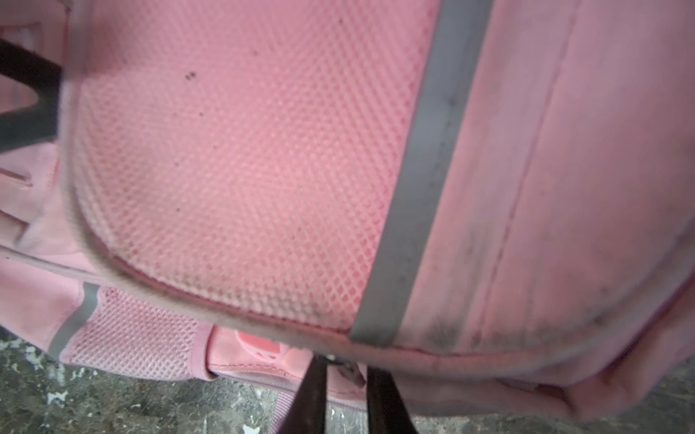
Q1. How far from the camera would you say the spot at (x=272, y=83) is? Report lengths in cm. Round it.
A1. 7

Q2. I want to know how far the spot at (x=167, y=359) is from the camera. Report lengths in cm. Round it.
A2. 13

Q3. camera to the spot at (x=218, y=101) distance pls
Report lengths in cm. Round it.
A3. 7

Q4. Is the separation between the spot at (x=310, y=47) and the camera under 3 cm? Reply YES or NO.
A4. NO.

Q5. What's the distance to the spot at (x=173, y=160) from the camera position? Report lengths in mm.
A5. 68

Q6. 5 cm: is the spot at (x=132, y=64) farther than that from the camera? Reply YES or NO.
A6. YES.

